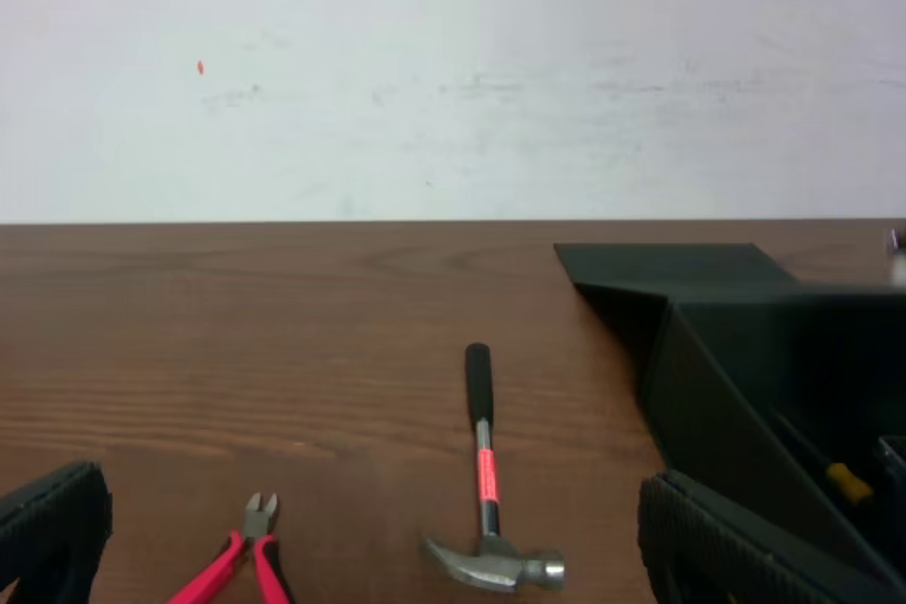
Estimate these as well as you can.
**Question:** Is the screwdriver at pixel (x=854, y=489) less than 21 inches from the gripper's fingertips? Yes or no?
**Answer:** yes

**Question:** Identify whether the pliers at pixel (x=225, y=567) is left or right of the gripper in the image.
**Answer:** left

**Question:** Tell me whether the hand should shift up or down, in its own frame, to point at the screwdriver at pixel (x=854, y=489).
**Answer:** down

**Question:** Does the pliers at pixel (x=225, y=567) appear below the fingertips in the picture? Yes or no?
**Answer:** yes

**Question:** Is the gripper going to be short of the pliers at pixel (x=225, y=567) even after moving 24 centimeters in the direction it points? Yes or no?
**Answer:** no

